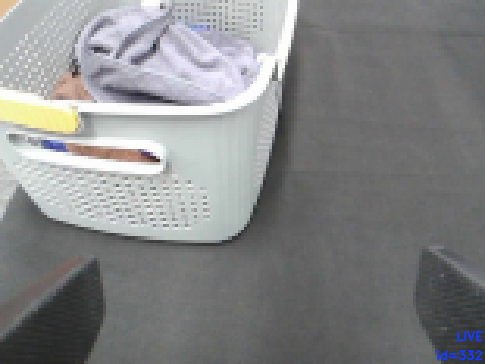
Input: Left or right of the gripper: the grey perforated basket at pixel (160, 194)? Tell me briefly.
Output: Left for the grey perforated basket at pixel (160, 194).
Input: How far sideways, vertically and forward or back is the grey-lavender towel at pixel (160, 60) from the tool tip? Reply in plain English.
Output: To get to the grey-lavender towel at pixel (160, 60): 11.7 centimeters to the left, 2.8 centimeters up and 43.3 centimeters forward.
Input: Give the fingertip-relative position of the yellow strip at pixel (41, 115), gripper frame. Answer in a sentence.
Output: You'd move 13.5 centimeters to the left, 1.7 centimeters up and 15.4 centimeters forward.
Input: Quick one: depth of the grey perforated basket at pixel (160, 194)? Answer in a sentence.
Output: I'd say 32.9 centimeters.
